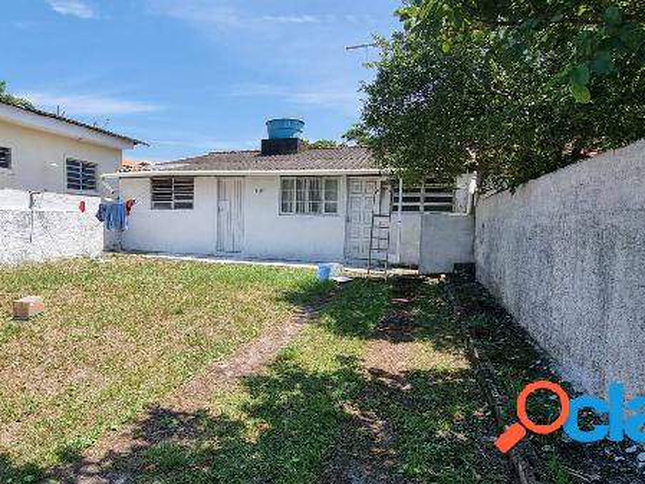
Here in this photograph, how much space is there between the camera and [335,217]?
1478cm

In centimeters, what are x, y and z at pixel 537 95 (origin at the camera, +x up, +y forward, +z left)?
(184, 704, -264)

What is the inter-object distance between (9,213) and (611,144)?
11074 mm

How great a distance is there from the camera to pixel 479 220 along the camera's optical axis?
38.2ft

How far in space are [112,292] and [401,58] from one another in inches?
259

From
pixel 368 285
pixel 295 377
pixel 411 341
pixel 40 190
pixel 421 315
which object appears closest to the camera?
pixel 295 377

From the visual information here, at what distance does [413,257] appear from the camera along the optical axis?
45.1 ft

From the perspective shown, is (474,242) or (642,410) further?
(474,242)

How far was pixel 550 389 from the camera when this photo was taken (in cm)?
498

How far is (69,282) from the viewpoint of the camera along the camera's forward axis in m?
9.00

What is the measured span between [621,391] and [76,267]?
33.7 ft

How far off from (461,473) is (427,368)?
7.26 feet

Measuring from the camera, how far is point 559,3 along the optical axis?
3.00 m

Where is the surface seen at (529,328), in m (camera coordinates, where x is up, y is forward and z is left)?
(-1.04, 6.75, -2.44)

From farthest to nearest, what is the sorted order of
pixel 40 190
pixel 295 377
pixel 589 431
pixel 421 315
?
pixel 40 190 → pixel 421 315 → pixel 295 377 → pixel 589 431

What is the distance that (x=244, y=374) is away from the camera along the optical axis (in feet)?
16.8

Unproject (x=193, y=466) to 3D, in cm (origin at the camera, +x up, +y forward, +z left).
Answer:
(-145, 326, 84)

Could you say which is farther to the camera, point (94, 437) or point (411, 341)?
point (411, 341)

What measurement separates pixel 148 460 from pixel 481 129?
6820 mm

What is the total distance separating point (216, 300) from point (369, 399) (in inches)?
173

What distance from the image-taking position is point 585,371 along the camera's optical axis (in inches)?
185

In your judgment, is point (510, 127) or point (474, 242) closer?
point (510, 127)

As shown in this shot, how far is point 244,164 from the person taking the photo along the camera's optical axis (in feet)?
54.1
